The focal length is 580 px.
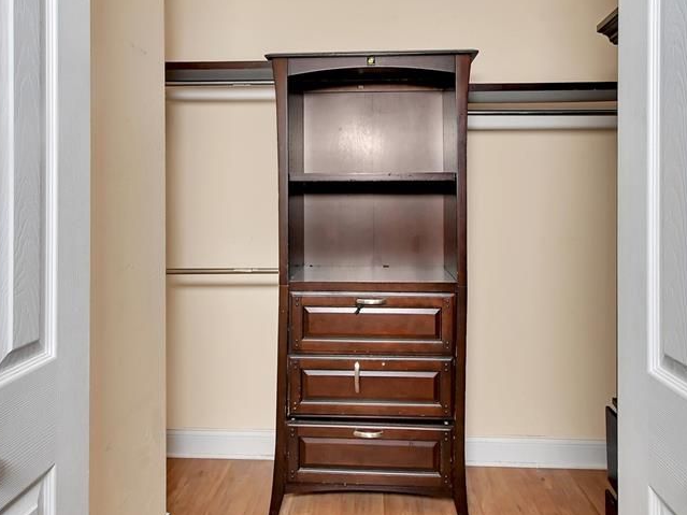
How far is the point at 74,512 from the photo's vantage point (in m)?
1.01

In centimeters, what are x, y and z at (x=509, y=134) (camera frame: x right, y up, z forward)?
(76, 56, 258)

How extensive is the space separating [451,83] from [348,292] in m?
1.03

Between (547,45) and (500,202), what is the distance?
75cm

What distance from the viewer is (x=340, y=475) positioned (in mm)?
2245

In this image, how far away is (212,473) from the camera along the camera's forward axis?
2664 millimetres

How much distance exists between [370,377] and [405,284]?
0.38 m

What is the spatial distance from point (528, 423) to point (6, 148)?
8.14ft

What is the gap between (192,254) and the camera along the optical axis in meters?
2.76

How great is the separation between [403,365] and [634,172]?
1.39 meters

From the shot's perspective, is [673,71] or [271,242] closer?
[673,71]

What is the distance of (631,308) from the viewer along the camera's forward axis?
969 mm

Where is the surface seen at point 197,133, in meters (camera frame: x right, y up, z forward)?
(-0.68, 0.58, 2.71)

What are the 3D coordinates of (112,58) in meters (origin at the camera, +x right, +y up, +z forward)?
(-0.62, 0.54, 1.55)

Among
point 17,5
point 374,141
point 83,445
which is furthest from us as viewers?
point 374,141

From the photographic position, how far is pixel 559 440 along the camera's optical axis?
8.76 ft

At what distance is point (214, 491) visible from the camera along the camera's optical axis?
98.3 inches

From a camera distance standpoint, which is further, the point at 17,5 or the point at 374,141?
the point at 374,141

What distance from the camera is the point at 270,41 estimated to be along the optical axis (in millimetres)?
2665

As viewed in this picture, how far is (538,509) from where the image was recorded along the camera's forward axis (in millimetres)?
2317

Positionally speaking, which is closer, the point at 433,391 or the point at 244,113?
the point at 433,391

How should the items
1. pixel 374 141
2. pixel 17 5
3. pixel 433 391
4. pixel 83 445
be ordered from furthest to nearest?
pixel 374 141 → pixel 433 391 → pixel 83 445 → pixel 17 5

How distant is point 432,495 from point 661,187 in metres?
1.69
